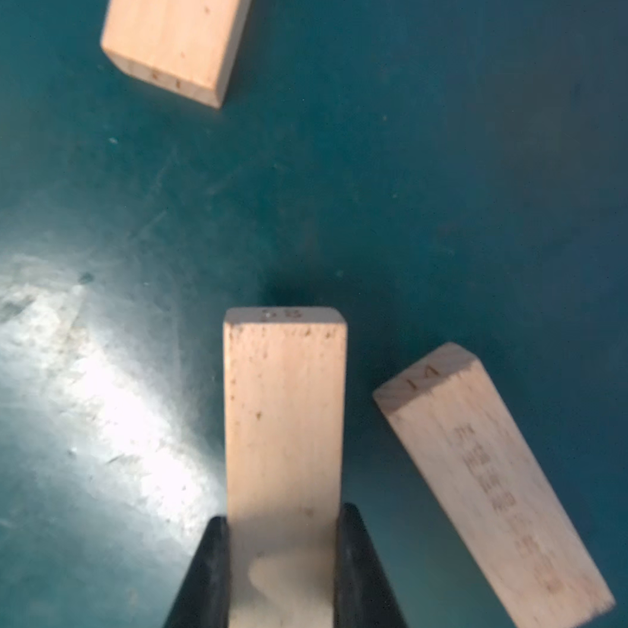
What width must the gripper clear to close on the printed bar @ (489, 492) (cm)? 2.4 cm
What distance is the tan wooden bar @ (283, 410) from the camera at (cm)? 7.8 cm
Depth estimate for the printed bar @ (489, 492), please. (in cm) 9.6 cm
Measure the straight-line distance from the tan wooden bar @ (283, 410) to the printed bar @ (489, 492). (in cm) 5.8 cm
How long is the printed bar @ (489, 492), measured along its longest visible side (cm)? 7.5 cm
